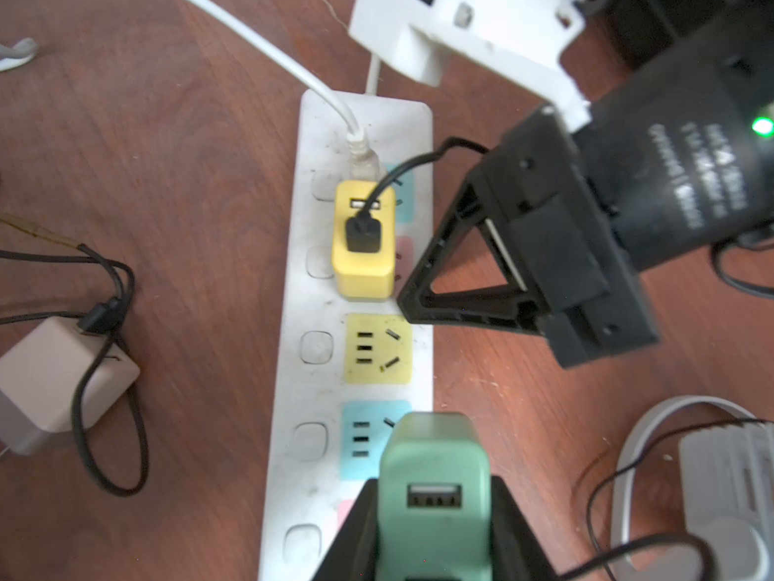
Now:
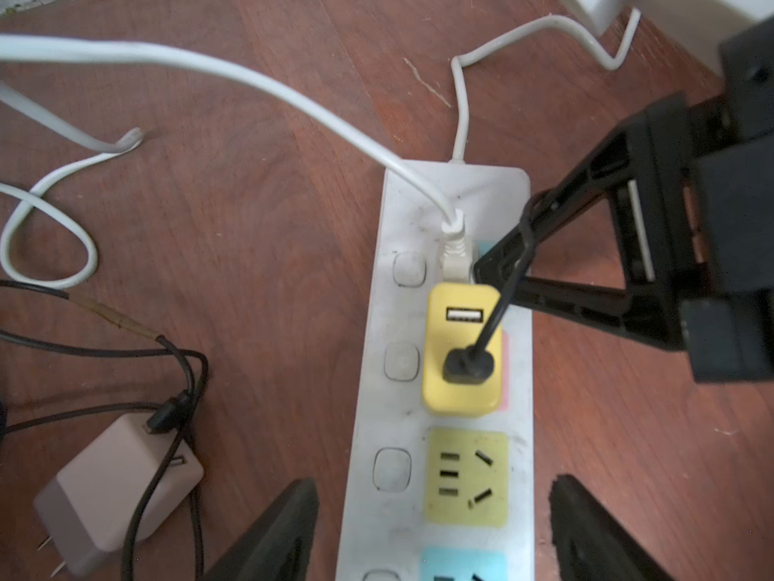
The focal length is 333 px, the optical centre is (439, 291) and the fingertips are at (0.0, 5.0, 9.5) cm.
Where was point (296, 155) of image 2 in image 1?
[212, 83]
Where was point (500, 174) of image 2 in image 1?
[406, 108]
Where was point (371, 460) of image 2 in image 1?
[298, 341]
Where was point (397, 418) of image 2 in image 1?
[319, 307]
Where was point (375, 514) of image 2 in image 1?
[303, 382]
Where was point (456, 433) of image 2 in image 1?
[370, 316]
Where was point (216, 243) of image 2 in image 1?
[133, 165]
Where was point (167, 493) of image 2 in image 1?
[106, 380]
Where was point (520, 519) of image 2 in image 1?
[422, 376]
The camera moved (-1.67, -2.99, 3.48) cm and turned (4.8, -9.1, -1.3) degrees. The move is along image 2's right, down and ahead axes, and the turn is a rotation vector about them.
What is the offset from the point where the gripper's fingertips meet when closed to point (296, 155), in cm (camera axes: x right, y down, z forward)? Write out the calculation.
In image 1: (212, 83)
Lens distortion: small, but non-square pixels can throw off triangulation
Depth by eye ≈ 21.2 cm
Right of the camera ≈ -9.1 cm
Down from the camera ≈ -8.1 cm
Offset = (right, down, depth) - fingertips = (-9.1, -8.1, 21.2) - (0.0, 5.0, 9.5) = (-9.1, -13.1, 11.7) cm
Would the fingertips close on that exact spot? no
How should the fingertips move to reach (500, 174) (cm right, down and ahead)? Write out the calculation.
In image 1: (406, 108)
Lens distortion: small
With the camera's turn undone = (406, 108) rotated by (-4.8, 9.1, 1.3) degrees = (463, 143)
Parallax in x = 463 - 500 = -37 px
Pixels from centre = 463 - 439 = 24 px
Depth = (focal length * move right - pixels from centre * move ahead) / parallax = (333 * (-1.67) - 24 * 3.48) / (-37) = (-556.11 - 83.52) / (-37) = -639.63 / (-37) = 17.3 cm
Right of the camera ≈ 3.2 cm
Down from the camera ≈ -5.7 cm
Offset = (right, down, depth) - fingertips = (3.2, -5.7, 17.3) - (0.0, 5.0, 9.5) = (3.2, -10.7, 7.8) cm
Would the fingertips close on that exact spot? no
